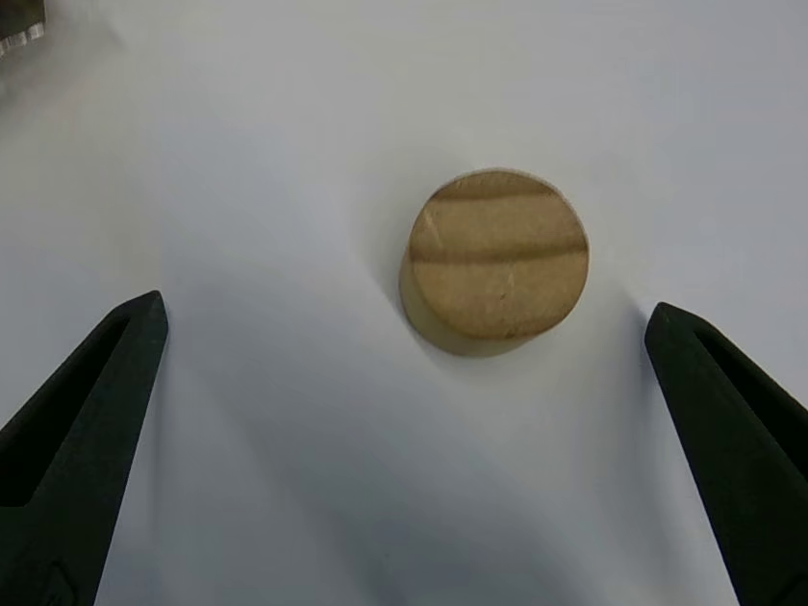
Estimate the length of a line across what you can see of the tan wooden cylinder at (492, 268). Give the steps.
Physical span ≈ 3.2 cm
Opposite edges: (446, 184), (532, 339)
Span in the image = √((532 − 446)² + (339 − 184)²) = 177 px
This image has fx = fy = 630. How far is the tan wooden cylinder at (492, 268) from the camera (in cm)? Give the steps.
Distance = focal length × physical span / span in the image = 630 × 3.2 / 177 = 11.4 cm
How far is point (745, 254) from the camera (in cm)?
14.9
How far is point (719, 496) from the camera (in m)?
0.099
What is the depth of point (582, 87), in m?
0.154
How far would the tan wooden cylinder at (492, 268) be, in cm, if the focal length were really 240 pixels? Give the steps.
Distance = focal length × physical span / span in the image = 240 × 3.2 / 177 = 4.3 cm
